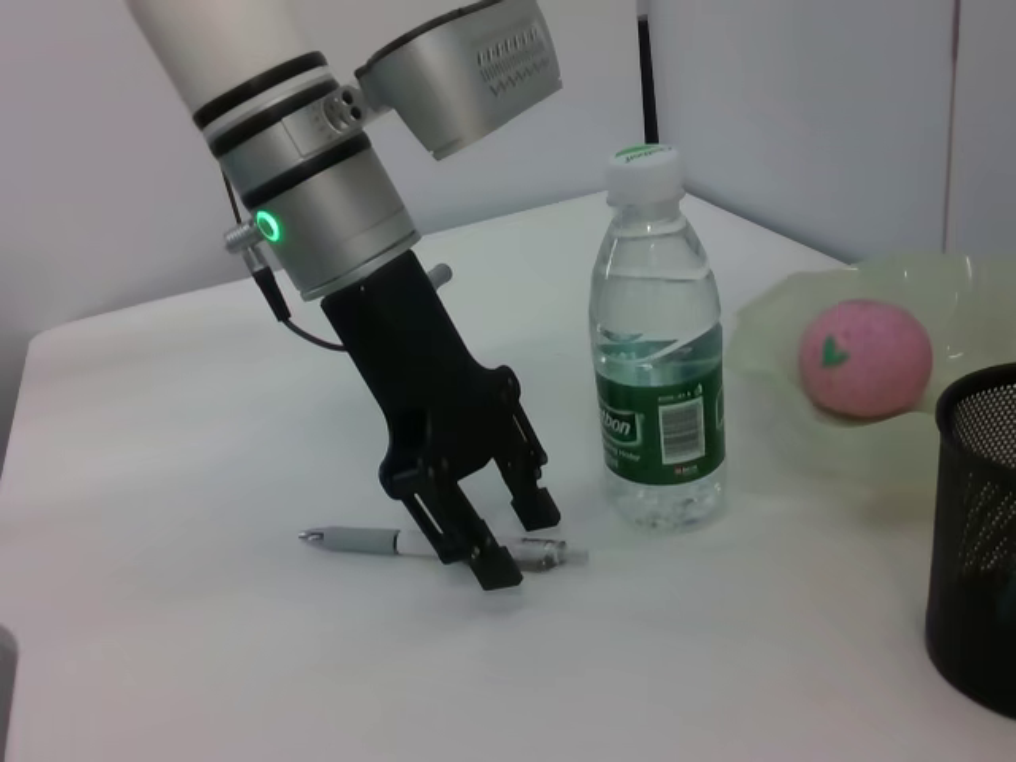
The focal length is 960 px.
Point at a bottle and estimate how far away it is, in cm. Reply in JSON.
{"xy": [658, 365], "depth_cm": 42.1}
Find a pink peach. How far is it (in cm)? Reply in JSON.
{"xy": [862, 357], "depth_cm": 50.4}
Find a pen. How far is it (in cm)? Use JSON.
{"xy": [375, 542], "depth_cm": 48.0}
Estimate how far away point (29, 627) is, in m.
0.464
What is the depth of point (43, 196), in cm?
80.7
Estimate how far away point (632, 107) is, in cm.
95.3
